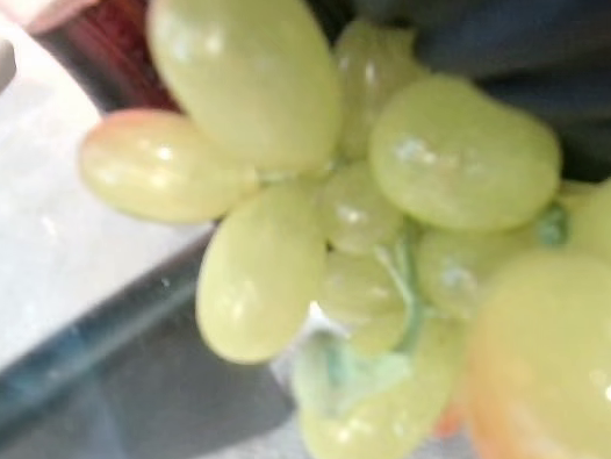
### What is the depth value of the spot at pixel (412, 349)?
A: 2.4cm
B: 1.2cm
C: 9.8cm
D: 4.9cm
C

### the spot at pixel (84, 418) vs the spot at pixel (308, 120), which is further away
A: the spot at pixel (84, 418)
B: the spot at pixel (308, 120)
A

### Where along the depth axis is the spot at pixel (191, 63), counting from the camera?
A: 3.6cm
B: 16.7cm
C: 7.8cm
C

### Estimate the distance between the camera and the spot at pixel (539, 207).
A: 4.8cm
B: 3.0cm
C: 12.0cm
D: 7.6cm
D

### Does the spot at pixel (486, 285) lie beyond 4cm of the camera?
A: Yes
B: No
A

